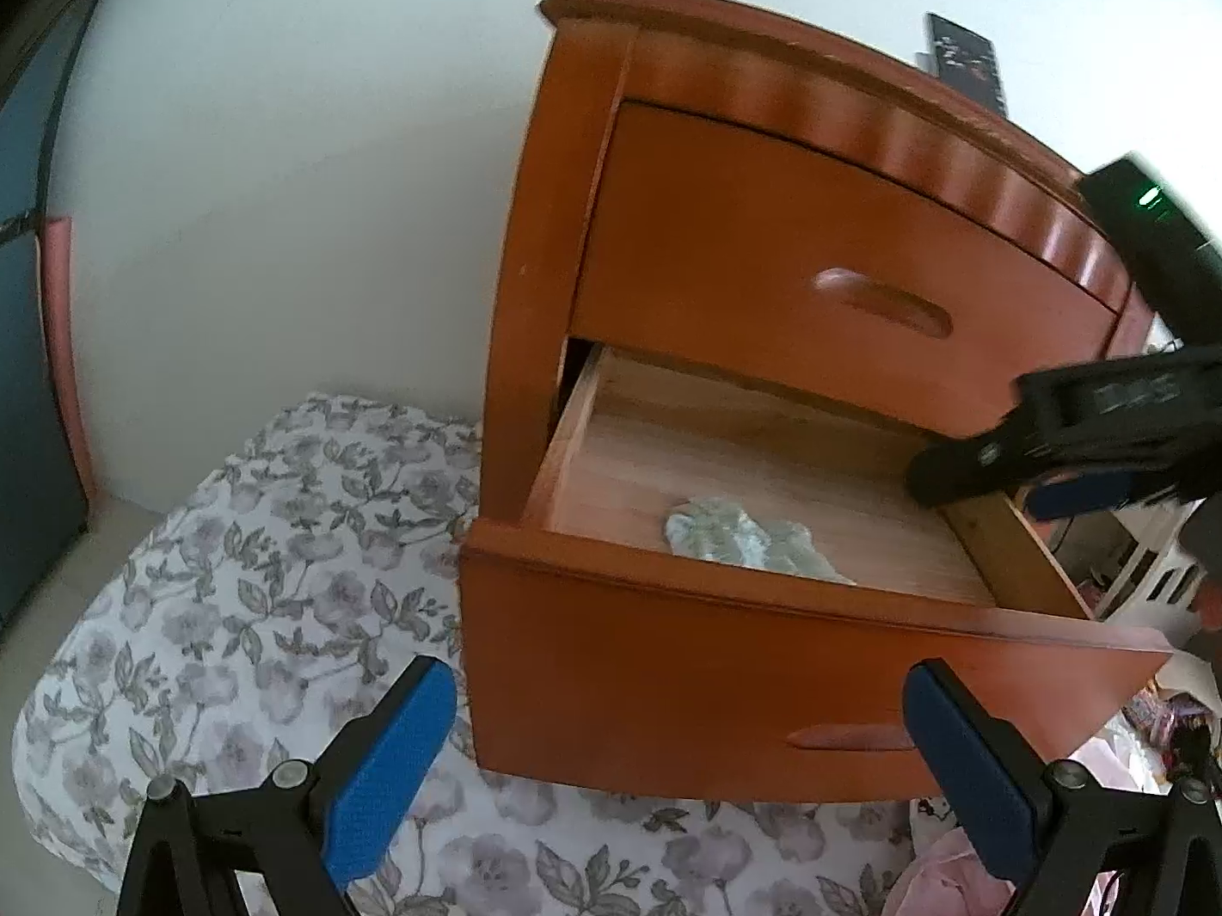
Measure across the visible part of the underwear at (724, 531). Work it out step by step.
Actual span ≈ 10.1 cm
Opposite edges: (666, 521), (816, 548)
Span in pixels = √((816 − 666)² + (548 − 521)²) = 152 px
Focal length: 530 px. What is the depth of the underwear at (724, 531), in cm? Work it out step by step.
Depth = focal length × actual span / span in pixels = 530 × 10.1 / 152 = 35.2 cm
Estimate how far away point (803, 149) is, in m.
0.24
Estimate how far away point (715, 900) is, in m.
0.29
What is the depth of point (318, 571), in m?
0.42
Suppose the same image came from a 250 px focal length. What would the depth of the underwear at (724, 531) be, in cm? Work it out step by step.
Depth = focal length × actual span / span in pixels = 250 × 10.1 / 152 = 16.6 cm
